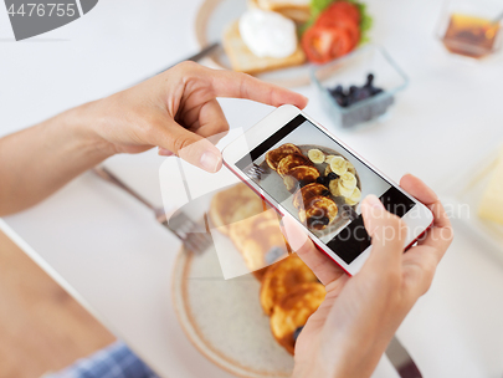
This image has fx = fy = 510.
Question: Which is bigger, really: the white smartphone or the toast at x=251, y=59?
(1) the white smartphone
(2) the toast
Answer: 1

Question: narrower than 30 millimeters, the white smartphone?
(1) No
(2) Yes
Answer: 1

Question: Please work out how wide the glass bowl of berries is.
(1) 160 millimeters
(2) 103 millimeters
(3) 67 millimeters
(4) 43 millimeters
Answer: 2

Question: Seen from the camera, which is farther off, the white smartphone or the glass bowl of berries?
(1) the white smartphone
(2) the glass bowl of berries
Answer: 2

